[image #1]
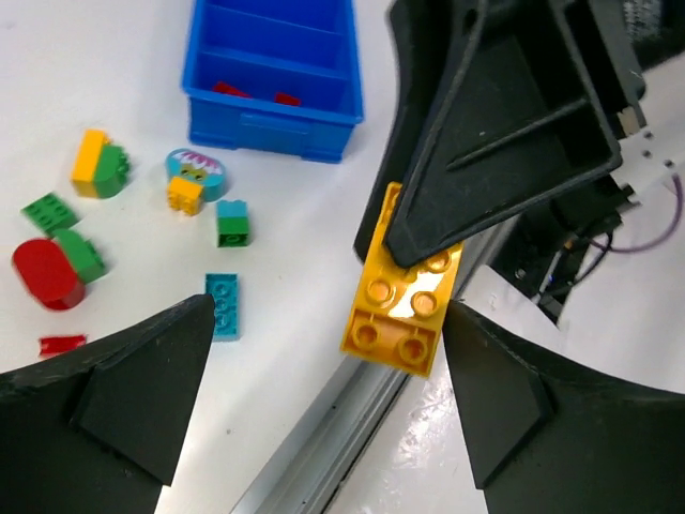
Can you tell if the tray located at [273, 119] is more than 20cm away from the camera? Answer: yes
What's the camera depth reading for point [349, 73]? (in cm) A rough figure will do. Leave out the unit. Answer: 52
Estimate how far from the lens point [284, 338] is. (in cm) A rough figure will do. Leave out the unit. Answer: 43
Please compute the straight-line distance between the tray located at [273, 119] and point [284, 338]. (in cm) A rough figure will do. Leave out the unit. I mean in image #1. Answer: 24
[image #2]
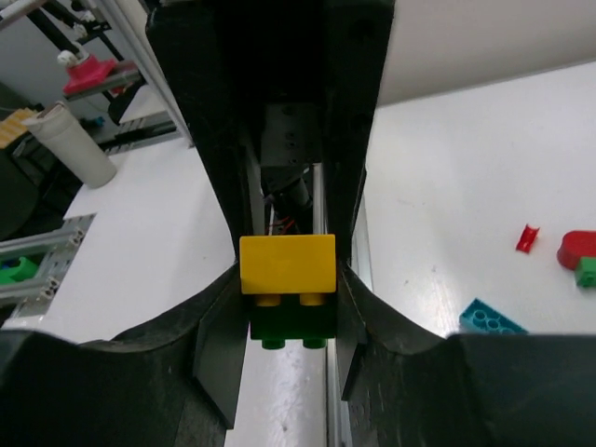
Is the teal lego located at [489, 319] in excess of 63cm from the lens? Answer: no
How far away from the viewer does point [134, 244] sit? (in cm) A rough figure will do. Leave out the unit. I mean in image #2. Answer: 69
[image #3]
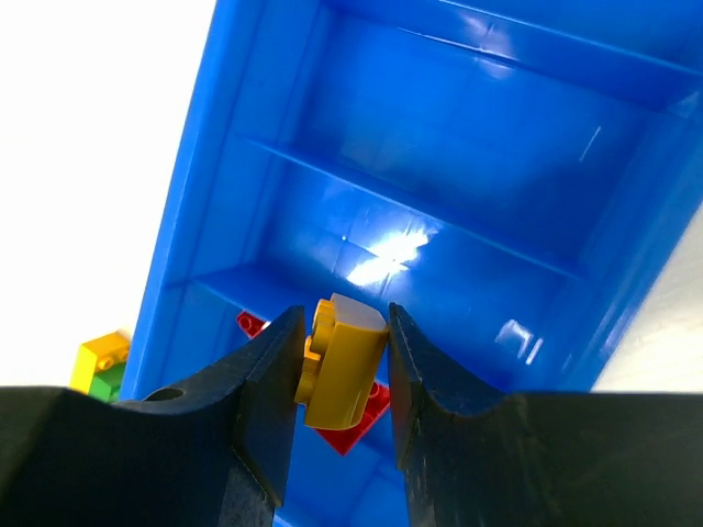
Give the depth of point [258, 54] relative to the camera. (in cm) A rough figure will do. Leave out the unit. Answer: 20
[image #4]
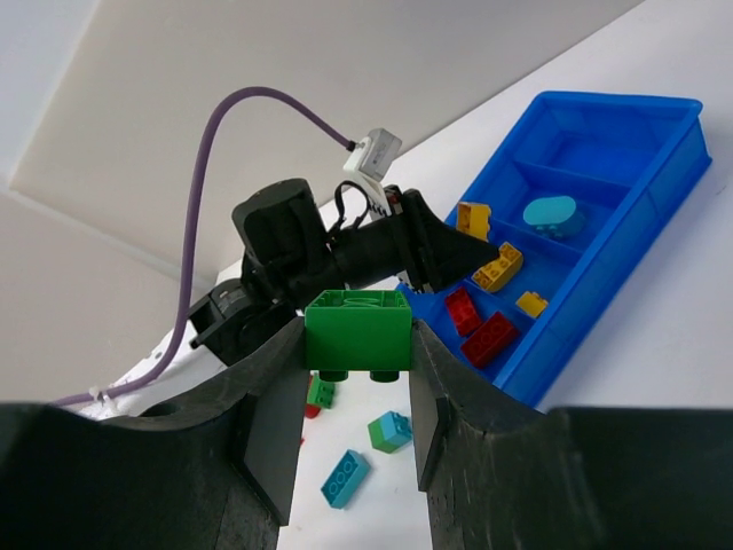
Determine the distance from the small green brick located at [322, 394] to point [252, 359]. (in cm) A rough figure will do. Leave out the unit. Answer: 57
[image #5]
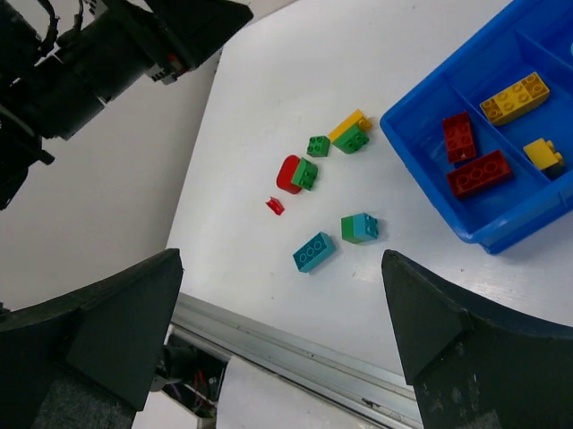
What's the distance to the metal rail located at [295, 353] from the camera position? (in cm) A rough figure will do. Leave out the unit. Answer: 53
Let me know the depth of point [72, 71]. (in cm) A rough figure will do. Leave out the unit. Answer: 28
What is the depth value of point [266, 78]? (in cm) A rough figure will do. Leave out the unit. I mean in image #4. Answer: 74
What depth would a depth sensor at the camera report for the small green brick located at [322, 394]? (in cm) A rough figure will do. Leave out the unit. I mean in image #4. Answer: 65
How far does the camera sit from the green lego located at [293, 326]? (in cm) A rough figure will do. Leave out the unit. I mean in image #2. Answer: 13
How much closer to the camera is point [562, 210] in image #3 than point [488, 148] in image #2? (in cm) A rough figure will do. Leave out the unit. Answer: 37
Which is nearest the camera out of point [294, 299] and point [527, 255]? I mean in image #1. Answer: point [294, 299]
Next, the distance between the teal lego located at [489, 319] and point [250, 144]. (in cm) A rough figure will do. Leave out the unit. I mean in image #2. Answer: 36
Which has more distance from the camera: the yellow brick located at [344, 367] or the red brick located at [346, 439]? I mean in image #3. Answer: red brick
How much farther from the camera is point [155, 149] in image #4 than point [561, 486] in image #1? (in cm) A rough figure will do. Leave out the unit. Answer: 78
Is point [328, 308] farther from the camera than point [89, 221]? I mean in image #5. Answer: no
